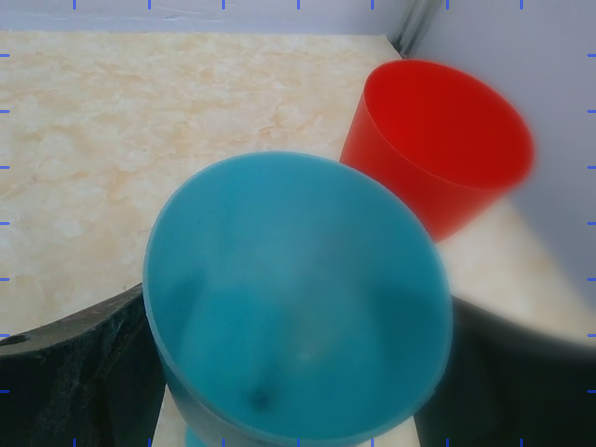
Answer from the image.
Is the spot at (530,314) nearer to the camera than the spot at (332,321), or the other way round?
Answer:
The spot at (332,321)
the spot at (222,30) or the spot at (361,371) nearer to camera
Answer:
The spot at (361,371)
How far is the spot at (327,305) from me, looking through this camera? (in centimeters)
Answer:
About 13.7 cm
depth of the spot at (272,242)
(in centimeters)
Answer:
About 13.1 cm
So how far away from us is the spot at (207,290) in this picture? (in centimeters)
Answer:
About 12.6 cm
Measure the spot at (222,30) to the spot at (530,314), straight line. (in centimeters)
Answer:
About 46.4 cm
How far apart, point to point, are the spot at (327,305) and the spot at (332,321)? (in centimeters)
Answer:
About 0.6 cm
